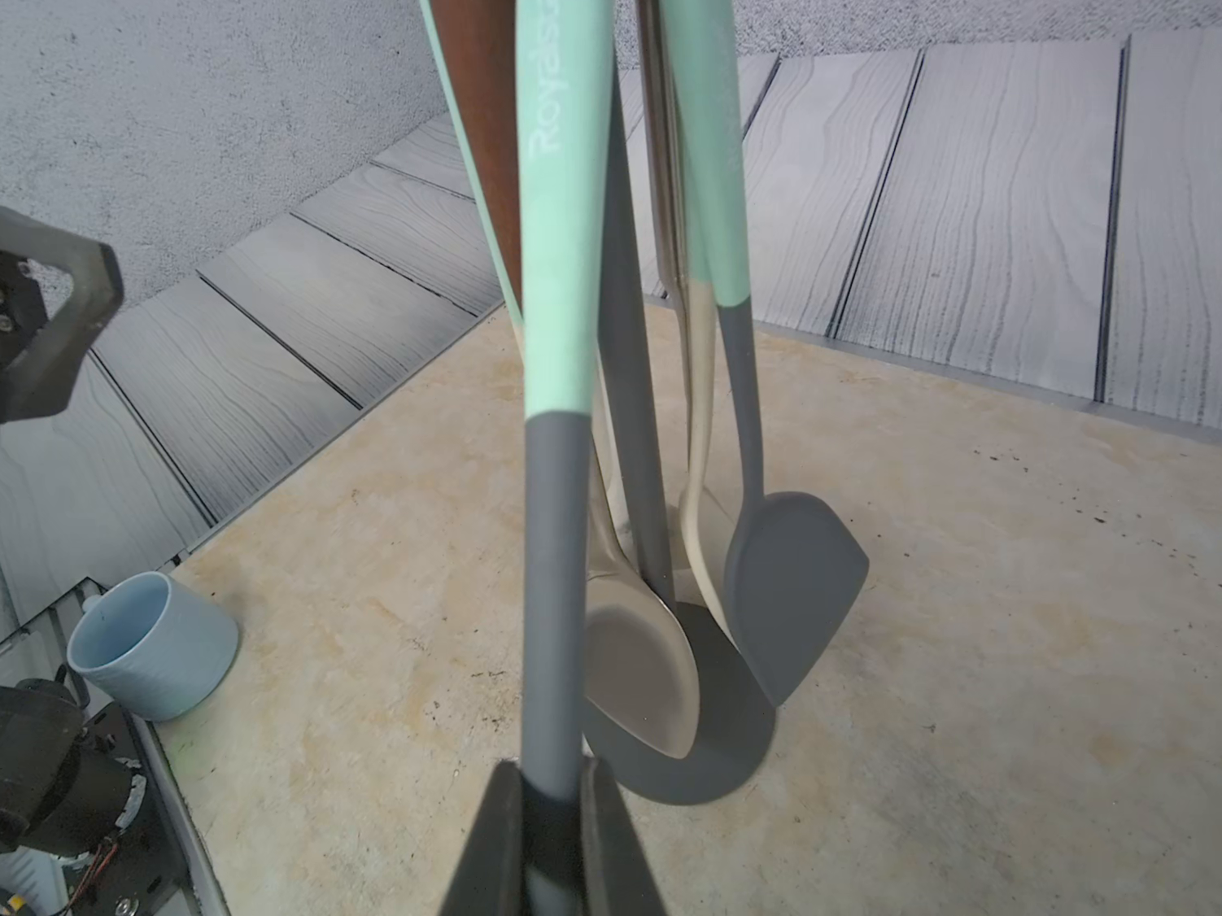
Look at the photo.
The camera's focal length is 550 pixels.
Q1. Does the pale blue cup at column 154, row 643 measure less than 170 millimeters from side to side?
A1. yes

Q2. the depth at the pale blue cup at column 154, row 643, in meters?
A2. 0.449 meters.

